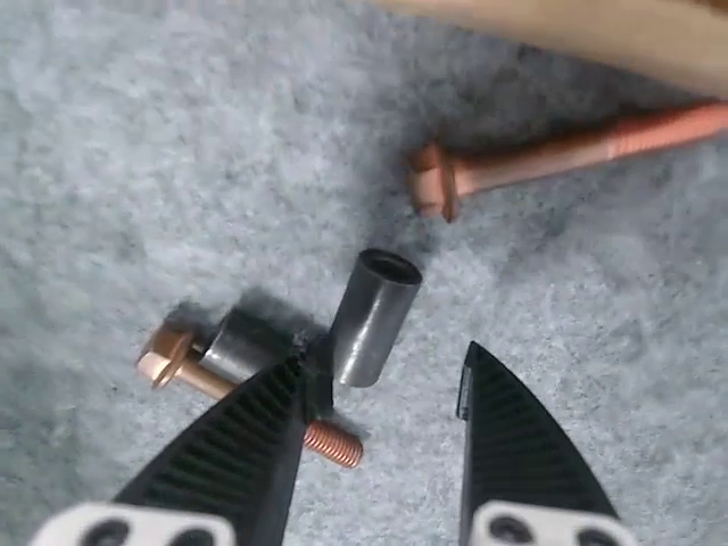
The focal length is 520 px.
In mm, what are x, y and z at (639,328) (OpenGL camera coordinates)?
(82, -18, -151)

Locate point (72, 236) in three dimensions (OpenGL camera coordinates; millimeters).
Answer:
(-77, 8, -140)

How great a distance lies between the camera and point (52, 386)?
0.531 feet

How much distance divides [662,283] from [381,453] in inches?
3.97

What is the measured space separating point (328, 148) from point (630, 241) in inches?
3.34

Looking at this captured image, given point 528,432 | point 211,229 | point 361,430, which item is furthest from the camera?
point 361,430

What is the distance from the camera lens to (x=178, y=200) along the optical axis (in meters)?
0.136

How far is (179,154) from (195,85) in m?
0.017

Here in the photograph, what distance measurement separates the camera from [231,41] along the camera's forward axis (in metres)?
0.119

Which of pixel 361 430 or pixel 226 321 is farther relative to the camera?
pixel 361 430

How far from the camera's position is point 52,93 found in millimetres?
124

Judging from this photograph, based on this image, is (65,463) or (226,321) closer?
(226,321)

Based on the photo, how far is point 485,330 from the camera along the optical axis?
15.2cm

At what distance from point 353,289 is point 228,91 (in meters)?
0.058

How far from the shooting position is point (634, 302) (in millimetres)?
148

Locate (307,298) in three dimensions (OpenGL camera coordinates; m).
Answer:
(-0.015, -0.009, -0.148)

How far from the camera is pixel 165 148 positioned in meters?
0.130

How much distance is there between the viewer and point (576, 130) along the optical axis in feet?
0.410

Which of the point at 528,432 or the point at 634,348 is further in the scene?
the point at 634,348

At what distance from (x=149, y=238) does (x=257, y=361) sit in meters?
0.046

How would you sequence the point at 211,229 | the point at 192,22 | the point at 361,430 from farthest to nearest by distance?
1. the point at 361,430
2. the point at 211,229
3. the point at 192,22

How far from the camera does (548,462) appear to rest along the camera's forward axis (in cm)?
8.8
